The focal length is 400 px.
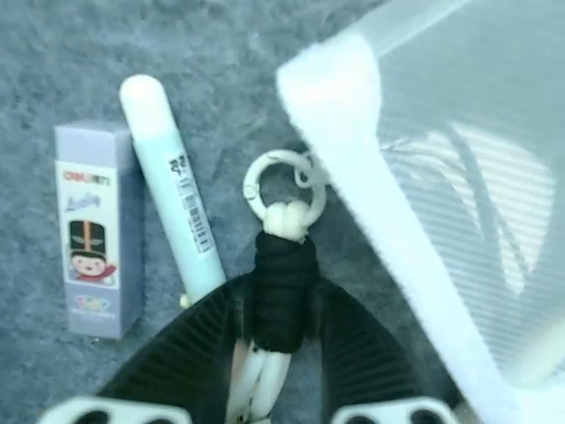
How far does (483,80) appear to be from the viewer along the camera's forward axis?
0.326 ft

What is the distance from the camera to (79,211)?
101mm

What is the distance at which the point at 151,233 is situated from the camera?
4.66 inches

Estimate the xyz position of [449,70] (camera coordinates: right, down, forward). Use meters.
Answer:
(0.039, -0.035, 0.099)

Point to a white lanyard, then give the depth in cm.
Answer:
(281, 266), 10.5 cm

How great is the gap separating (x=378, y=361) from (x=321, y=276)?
3.5cm

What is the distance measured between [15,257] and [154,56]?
3.04 inches

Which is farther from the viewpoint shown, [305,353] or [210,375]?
[305,353]

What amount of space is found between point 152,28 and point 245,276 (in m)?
0.068

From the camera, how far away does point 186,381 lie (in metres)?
0.083

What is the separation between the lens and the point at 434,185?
0.108 metres

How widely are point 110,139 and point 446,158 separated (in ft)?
0.278

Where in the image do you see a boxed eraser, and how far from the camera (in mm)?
(93, 230), 103 mm

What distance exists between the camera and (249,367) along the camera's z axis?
0.376ft

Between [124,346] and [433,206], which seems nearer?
[433,206]

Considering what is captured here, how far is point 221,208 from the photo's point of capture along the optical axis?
11.4cm

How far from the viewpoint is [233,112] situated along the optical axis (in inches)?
4.15

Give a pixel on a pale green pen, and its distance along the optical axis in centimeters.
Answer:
(172, 203), 10.3 centimeters

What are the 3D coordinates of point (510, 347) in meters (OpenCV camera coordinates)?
(0.066, 0.041, 0.121)
